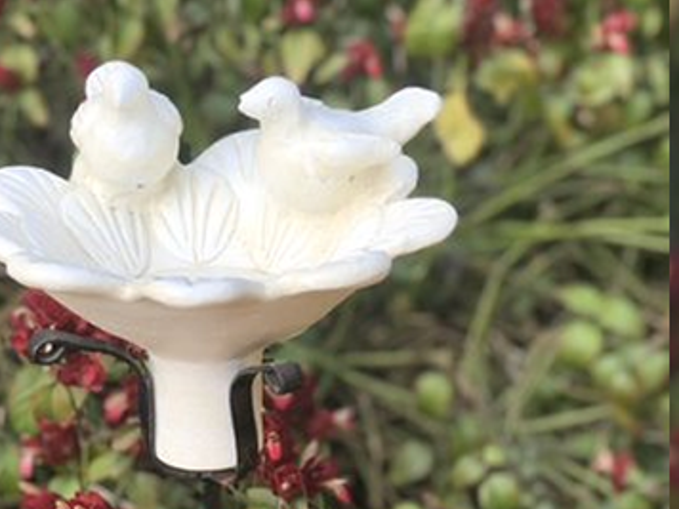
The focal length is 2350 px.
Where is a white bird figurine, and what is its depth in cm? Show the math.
Position in the image: (329, 143)
Edge pixels: (256, 151), (435, 113)
Apparent size = √((435 - 256)² + (151 - 113)²) = 183 px
Actual size ≈ 6.2 cm
Depth = focal length · actual size / apparent size = 2350 · 6.2 / 183 = 79.6 cm
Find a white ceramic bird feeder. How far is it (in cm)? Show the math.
Position in the image: (212, 241)
Edge pixels: (14, 279), (445, 203)
Apparent size = √((445 - 14)² + (279 - 203)²) = 438 px
Actual size ≈ 14.9 cm
Depth = focal length · actual size / apparent size = 2350 · 14.9 / 438 = 79.9 cm
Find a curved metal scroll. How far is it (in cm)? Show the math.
Position in the image: (239, 393)
Edge pixels: (31, 346), (256, 420)
Apparent size = √((256 - 31)² + (420 - 346)²) = 237 px
Actual size ≈ 8.1 cm
Depth = focal length · actual size / apparent size = 2350 · 8.1 / 237 = 80.3 cm
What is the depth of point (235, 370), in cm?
78.8
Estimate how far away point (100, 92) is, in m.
0.789
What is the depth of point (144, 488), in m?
0.951
